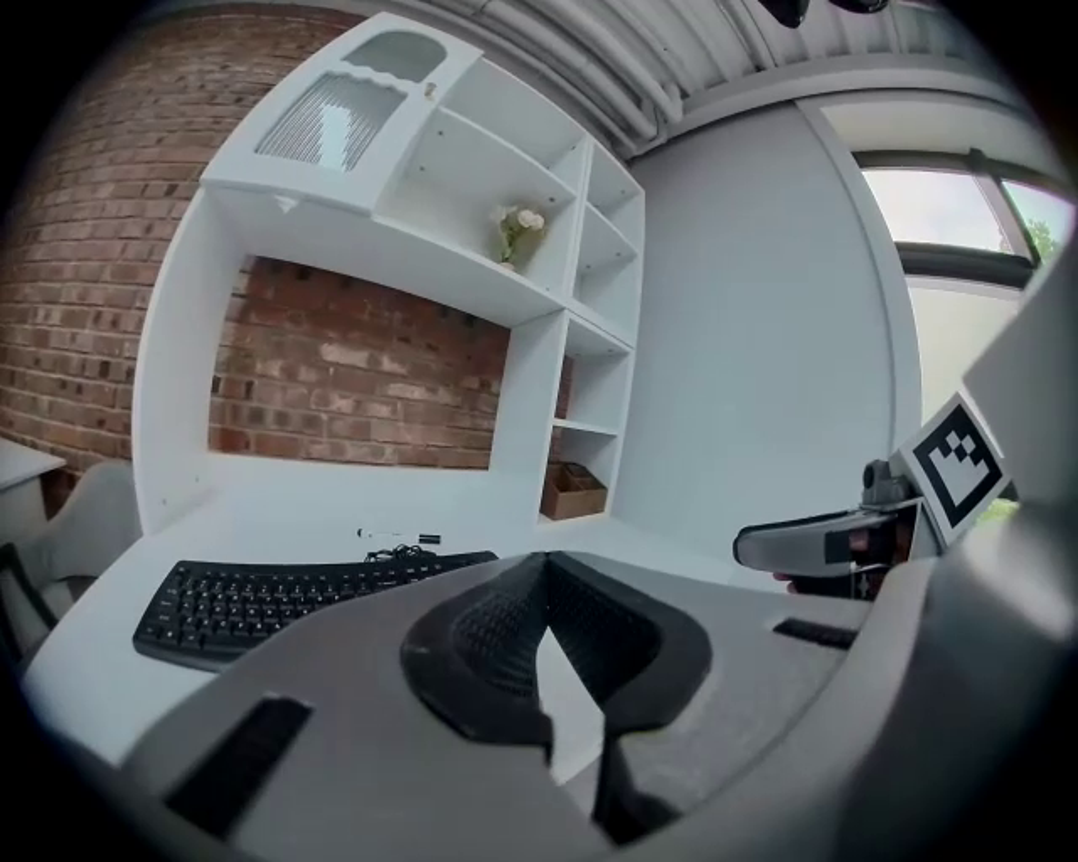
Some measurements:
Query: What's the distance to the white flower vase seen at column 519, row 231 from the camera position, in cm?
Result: About 56.8 centimeters.
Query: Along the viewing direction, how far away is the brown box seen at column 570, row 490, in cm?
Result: About 68.9 centimeters.
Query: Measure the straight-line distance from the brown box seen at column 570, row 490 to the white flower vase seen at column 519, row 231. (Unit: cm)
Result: About 71.4 centimeters.
